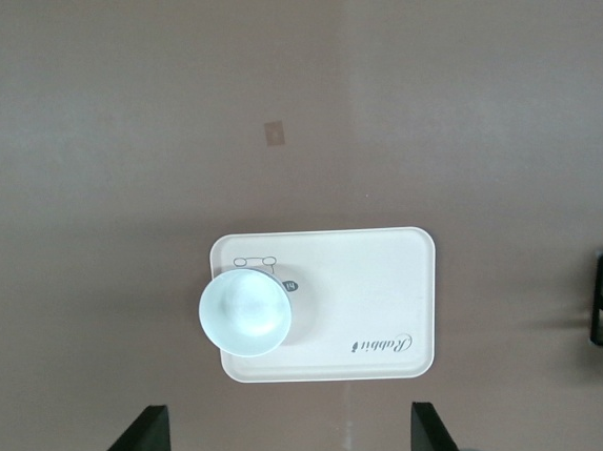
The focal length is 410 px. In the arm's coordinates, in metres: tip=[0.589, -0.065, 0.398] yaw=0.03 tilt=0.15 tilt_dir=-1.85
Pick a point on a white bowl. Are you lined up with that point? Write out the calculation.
White bowl: at (245, 307)
Where the gripper would land: (323, 234)
Gap right in the image ≈ -0.108 m
Gap up in the image ≈ -0.098 m
Image right, in the arm's axes = (cos(yaw), sin(yaw)) = (cos(0.03), sin(0.03)) = (1.000, 0.030)
Image up, in the arm's axes = (-sin(yaw), cos(yaw)) = (-0.030, 1.000)
Move = gap right × image right + gap up × image up = -0.108 × (1.000, 0.030) + (-0.098) × (-0.030, 1.000) = (-0.105, -0.101) m
Goal = tip + move = (0.589, -0.065) + (-0.105, -0.101) = (0.484, -0.166) m
Distance to move = √((-0.105)² + (-0.101)²) = 0.146 m
Lined up (within 0.02 m)? 0.146 ≥ 0.02, so no
